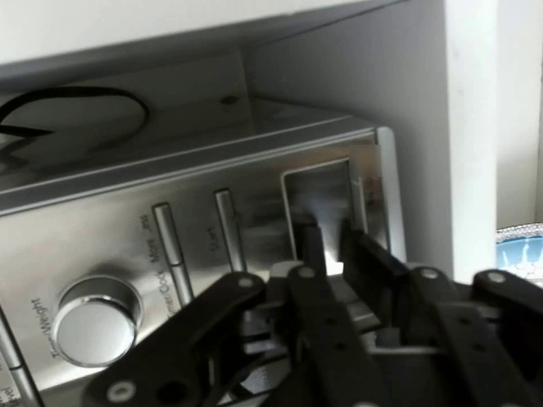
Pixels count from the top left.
Q1. What's the straight distance from the surface at (23, 286) over to the surface at (111, 334)? Give it in centimeters. Reply in plain English.
A1. Measured in 3D, the distance from the surface at (23, 286) to the surface at (111, 334) is 3.2cm.

Q2. Is there a button panel in this image?
A2. yes

Q3. Point to a round dial. (Use "absent" if it's out of view.)
A3. (95, 333)

Q4. So how far away from us is the glossy rectangular button at pixel (319, 189) in this picture? Give it in centimeters. Reply in plain English. (Use "absent" if it's out of view.)
A4. The camera sees the glossy rectangular button at pixel (319, 189) at a depth of 15.2cm.

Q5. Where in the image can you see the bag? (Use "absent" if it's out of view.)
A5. absent

Q6. So how far away from us is the surface at (144, 199) in this picture? Give it in centimeters. Reply in plain English.
A6. The camera sees the surface at (144, 199) at a depth of 13.5cm.

